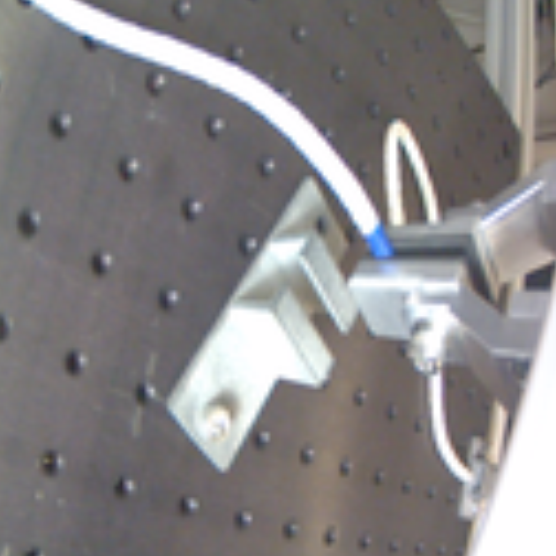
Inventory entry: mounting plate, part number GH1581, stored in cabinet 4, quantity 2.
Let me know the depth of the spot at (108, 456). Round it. 14 centimetres
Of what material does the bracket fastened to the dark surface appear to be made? Silver-coloured metal
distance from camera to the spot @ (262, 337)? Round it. 16 centimetres
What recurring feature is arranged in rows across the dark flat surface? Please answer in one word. Holes
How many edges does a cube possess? Twelve edges
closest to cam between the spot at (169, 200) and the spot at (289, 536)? The spot at (169, 200)
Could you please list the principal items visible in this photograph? The photograph shows a dark perforated board, a metal bracket, a thick white cable, thinner pale cables and a metallic device.
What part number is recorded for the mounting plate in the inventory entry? GH1581
